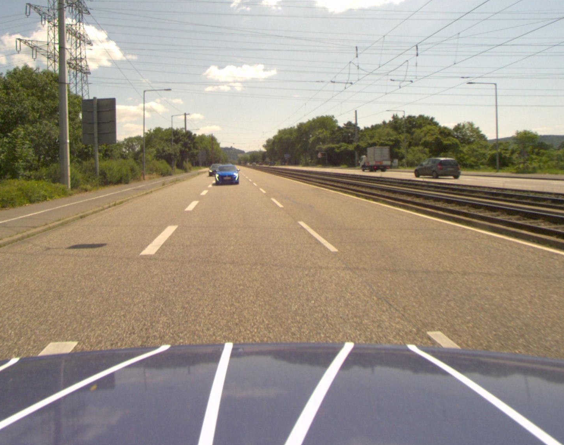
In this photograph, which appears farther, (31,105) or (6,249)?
(31,105)

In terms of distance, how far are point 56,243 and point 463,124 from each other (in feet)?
298

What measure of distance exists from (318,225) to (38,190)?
38.9ft

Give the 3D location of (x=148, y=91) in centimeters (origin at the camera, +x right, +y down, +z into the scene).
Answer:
(-1259, -1215, 3046)

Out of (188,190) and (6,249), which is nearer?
(6,249)

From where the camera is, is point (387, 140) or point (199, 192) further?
point (387, 140)

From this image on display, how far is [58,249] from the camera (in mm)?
7101

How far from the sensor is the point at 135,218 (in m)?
11.0

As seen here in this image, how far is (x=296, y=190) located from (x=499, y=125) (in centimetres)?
2660

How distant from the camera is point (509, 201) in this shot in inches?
575

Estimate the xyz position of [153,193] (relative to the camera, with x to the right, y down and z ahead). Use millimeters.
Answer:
(-7679, -1671, 20176)

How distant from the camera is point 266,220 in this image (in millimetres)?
10228

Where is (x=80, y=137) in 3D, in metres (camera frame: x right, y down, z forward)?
(-15.86, -6.54, 25.29)

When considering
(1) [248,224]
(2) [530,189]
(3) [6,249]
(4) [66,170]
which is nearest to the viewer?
(3) [6,249]

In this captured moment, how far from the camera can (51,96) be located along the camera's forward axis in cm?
2500

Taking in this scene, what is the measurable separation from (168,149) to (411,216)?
142 feet

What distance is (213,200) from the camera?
15791 mm

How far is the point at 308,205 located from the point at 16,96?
2408cm

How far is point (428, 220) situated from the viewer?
9668mm

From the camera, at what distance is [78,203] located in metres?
14.1

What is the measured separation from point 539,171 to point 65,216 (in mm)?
35196

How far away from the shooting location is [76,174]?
17.5m

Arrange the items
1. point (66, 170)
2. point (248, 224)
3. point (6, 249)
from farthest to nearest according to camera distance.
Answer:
1. point (66, 170)
2. point (248, 224)
3. point (6, 249)
